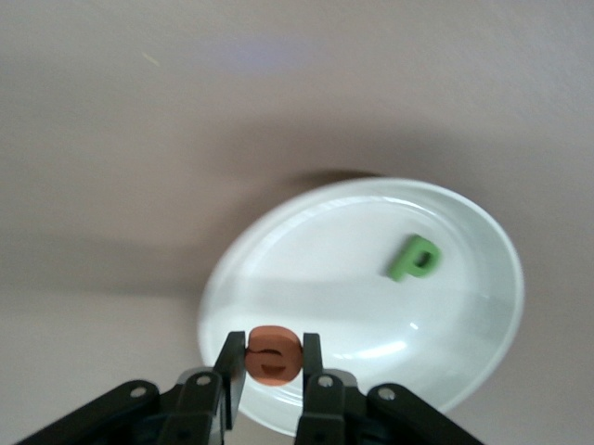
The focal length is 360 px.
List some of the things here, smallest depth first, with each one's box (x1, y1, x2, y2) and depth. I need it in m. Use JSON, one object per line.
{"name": "white plate", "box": [198, 178, 523, 435], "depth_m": 0.219}
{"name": "green letter p", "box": [388, 235, 441, 281], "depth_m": 0.223}

